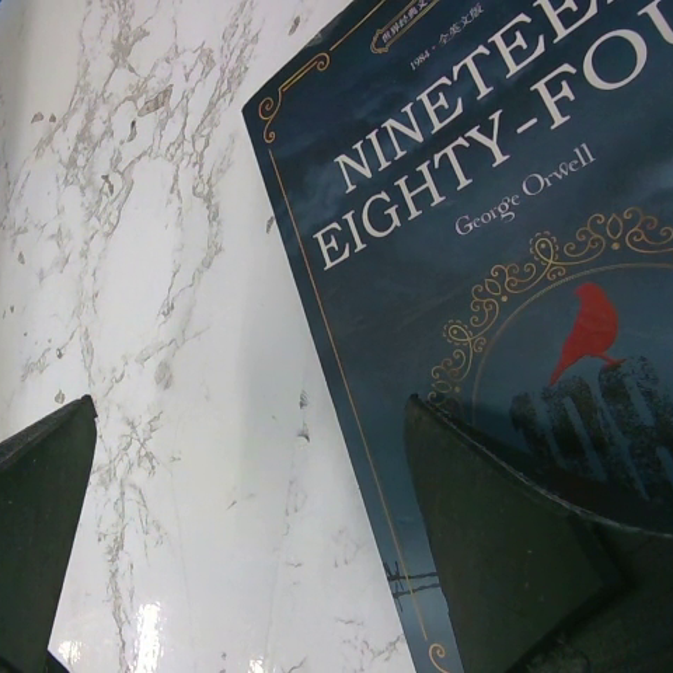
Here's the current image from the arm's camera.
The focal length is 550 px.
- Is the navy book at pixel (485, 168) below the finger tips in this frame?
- No.
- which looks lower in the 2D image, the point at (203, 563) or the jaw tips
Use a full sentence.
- The point at (203, 563) is lower in the 2D image.
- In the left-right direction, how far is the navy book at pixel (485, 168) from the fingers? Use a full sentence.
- Seen from the wrist camera, the navy book at pixel (485, 168) is offset from the fingertips by 2.5 in right.
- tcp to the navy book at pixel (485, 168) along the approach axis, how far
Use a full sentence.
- The along-axis distance from the fingertips to the navy book at pixel (485, 168) works out to 1.8 in.
